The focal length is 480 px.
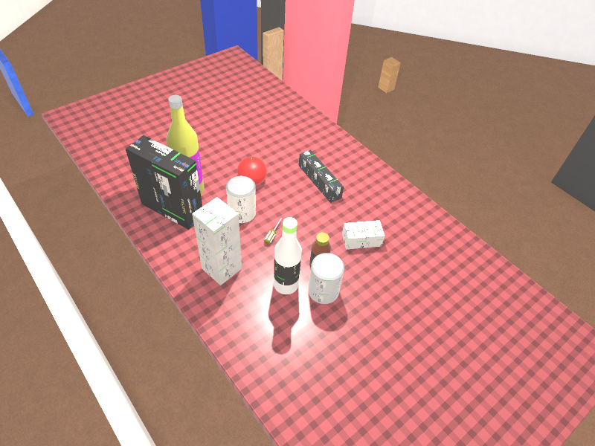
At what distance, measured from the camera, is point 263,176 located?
1322mm

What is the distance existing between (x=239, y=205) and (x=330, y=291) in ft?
1.063

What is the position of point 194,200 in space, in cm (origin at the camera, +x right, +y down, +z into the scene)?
(-25.9, -5.7, 120.1)

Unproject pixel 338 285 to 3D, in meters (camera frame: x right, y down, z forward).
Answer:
(0.091, 0.140, 1.073)

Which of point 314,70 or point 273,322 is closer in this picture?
point 273,322

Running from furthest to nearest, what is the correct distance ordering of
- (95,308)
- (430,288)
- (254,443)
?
(95,308) > (254,443) > (430,288)

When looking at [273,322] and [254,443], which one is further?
[254,443]

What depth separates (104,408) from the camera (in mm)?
646

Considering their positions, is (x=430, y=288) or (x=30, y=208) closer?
(x=430, y=288)

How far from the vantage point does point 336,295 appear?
1112mm

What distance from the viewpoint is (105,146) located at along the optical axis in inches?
56.29

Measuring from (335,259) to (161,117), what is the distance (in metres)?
0.808

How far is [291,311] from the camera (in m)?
1.106

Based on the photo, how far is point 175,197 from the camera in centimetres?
116.6

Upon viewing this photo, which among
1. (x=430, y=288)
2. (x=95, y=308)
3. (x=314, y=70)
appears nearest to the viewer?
(x=430, y=288)

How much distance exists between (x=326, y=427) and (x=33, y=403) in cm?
138.6

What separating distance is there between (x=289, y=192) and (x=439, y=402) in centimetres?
66.2

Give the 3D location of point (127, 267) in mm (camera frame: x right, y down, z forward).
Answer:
(-788, 205, 2212)

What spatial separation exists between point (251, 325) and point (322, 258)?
221 mm

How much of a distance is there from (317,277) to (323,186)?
14.06 inches

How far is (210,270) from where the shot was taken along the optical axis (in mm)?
1130

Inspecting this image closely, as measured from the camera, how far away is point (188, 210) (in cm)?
119.8

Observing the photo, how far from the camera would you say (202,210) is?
1.014 metres
